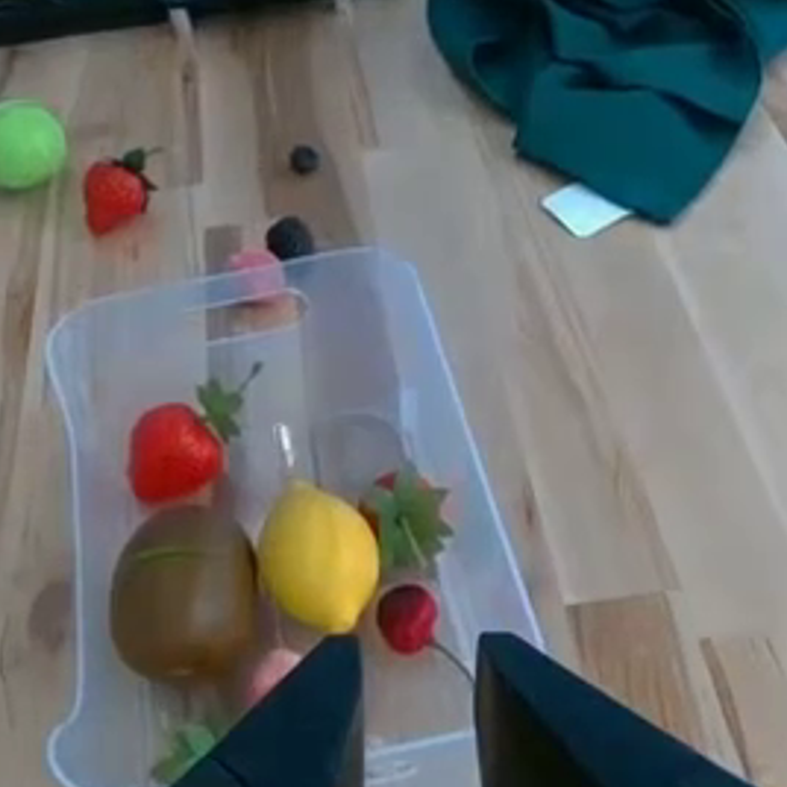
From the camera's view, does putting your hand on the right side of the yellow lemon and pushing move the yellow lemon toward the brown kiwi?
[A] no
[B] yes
B
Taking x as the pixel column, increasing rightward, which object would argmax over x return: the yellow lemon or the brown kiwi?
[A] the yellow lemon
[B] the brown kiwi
A
